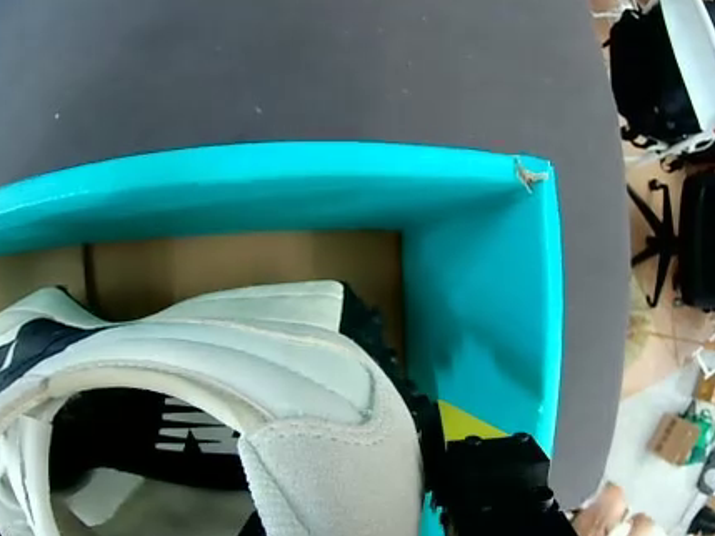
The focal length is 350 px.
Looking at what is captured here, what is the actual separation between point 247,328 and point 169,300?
0.468 feet

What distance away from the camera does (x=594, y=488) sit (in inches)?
11.19

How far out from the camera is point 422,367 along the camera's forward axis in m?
0.196

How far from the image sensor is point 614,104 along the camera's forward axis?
0.257 meters

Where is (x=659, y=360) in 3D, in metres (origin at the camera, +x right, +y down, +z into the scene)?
(1.506, 0.484, 1.256)

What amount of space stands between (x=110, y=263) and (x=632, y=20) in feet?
3.783

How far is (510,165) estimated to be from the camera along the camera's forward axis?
0.085 meters

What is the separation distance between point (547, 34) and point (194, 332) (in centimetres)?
35.4

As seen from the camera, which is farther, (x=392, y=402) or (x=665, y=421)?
(x=665, y=421)

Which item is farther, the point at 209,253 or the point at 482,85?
the point at 482,85

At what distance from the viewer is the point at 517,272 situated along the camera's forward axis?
0.331ft

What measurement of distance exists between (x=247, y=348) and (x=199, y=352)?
12 mm

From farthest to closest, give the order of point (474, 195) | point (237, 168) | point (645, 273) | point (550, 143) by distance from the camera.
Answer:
point (645, 273)
point (550, 143)
point (474, 195)
point (237, 168)

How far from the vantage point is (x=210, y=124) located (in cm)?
20.0

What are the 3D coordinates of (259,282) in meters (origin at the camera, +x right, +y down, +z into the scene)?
(-0.060, 0.008, 0.208)

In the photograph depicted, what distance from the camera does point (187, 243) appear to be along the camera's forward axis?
0.198 metres

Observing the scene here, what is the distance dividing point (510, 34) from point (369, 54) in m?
0.133

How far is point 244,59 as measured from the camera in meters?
0.200

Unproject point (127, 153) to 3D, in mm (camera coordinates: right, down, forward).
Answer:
(-156, -74, 190)

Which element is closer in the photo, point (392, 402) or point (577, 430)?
point (392, 402)

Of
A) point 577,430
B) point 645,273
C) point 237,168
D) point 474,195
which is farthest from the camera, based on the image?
point 645,273

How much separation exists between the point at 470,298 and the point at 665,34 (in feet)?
3.081

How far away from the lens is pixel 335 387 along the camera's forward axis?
0.078 m
